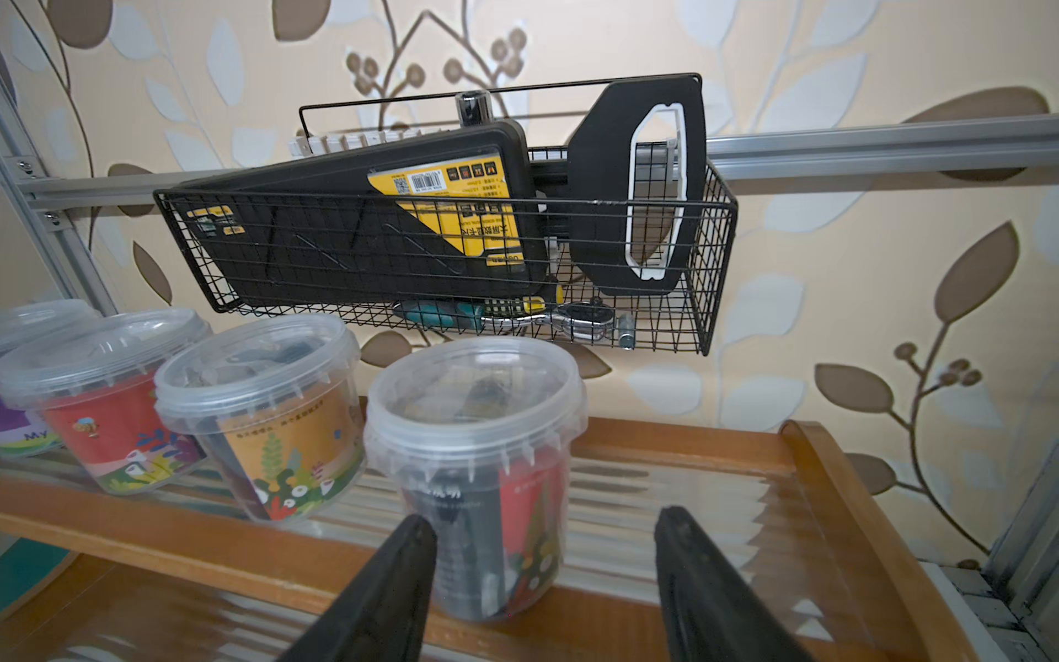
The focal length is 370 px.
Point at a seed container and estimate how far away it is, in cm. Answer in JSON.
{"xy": [476, 470], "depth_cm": 9.6}
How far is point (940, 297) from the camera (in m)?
0.32
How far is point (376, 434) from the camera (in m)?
0.10
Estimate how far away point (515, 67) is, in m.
0.33
